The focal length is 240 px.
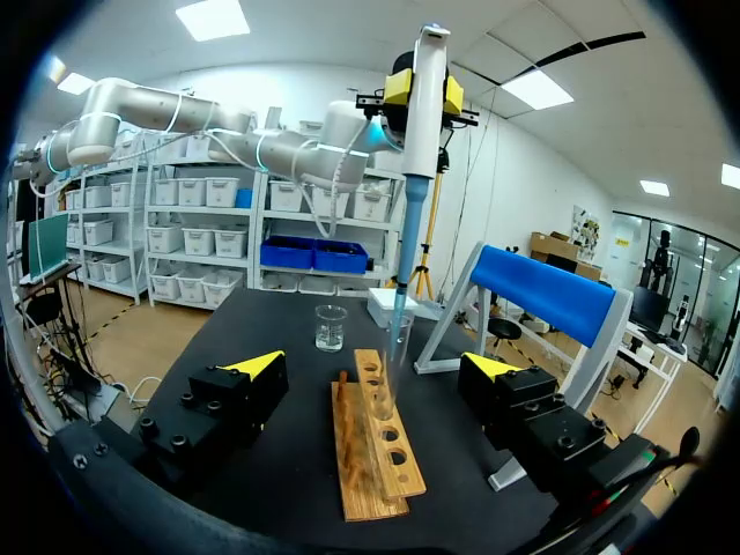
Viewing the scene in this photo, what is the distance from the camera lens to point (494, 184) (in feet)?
8.596

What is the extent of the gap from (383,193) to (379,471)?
177.5cm

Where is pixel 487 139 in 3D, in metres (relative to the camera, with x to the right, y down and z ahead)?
(1.376, -1.613, 2.452)

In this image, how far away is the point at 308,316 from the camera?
0.626m

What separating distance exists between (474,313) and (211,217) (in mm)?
2921

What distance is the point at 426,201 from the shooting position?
8.067 ft

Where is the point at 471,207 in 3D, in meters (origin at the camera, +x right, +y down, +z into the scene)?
(1.119, -0.738, 2.629)

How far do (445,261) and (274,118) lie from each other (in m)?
2.260

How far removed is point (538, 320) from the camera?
7.999ft

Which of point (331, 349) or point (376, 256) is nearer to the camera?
point (331, 349)

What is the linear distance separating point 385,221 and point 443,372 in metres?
1.999

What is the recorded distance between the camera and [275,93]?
6.064ft

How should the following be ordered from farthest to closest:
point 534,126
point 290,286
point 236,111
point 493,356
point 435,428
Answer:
point 534,126 > point 290,286 > point 493,356 > point 236,111 > point 435,428

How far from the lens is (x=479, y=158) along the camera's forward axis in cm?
249.6

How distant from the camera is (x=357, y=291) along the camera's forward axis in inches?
90.95

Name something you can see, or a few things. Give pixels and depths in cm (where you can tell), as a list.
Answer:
- pipette [414, 197]
- test tube [385, 387]: 22.8 cm

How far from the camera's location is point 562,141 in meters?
2.361

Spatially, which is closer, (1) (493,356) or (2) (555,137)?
(1) (493,356)
